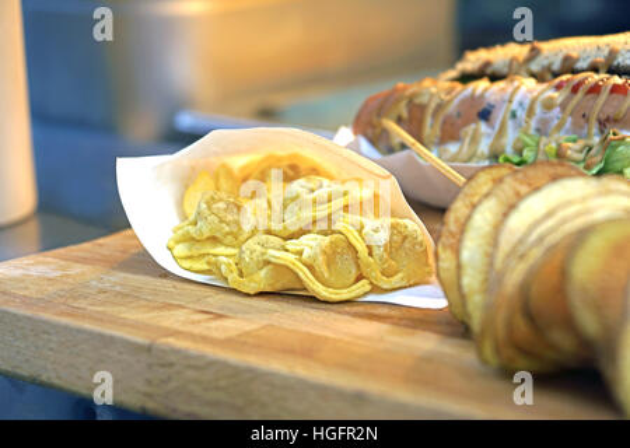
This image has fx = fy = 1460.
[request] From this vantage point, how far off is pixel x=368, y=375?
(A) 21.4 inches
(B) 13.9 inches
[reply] (A)
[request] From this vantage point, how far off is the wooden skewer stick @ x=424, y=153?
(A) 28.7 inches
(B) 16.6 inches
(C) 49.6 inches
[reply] (A)
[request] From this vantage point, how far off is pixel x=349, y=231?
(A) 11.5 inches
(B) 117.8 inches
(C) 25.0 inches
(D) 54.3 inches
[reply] (C)
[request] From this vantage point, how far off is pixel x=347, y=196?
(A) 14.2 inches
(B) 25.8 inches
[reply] (B)
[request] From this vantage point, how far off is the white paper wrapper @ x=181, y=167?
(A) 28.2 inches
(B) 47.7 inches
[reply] (A)
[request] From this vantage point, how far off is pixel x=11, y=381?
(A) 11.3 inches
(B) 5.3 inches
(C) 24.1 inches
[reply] (C)
